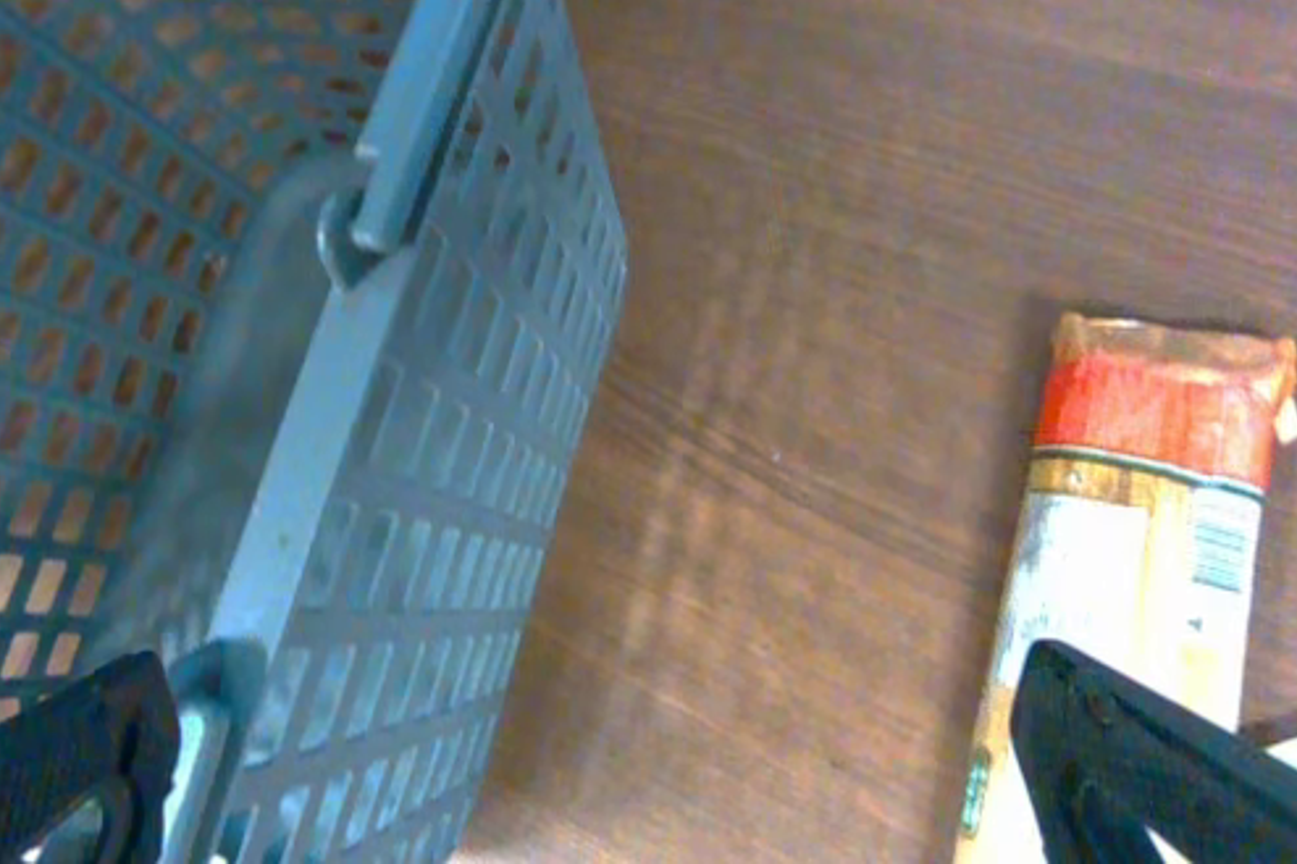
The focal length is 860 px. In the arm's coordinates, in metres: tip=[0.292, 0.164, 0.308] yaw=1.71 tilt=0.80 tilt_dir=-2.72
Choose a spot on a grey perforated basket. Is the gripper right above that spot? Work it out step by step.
Grey perforated basket: at (140, 432)
Spot straight below the gripper: (792, 670)
Offset right in the image ≈ -0.329 m
Offset up in the image ≈ 0.118 m
Image right, in the arm's axes = (cos(yaw), sin(yaw)) = (cos(1.71), sin(1.71)) = (-0.139, 0.990)
Image up, in the arm's axes = (-sin(yaw), cos(yaw)) = (-0.990, -0.139)
Move = offset right · image right + offset up · image up = -0.329 · (-0.139, 0.990) + 0.118 · (-0.990, -0.139) = (-0.071, -0.342) m
Goal = tip + move = (0.292, 0.164) + (-0.071, -0.342) = (0.221, -0.178) m
Distance to move = √((-0.071)² + (-0.342)²) = 0.349 m
Lined up (within 0.02 m)? 0.349 ≥ 0.02, so no
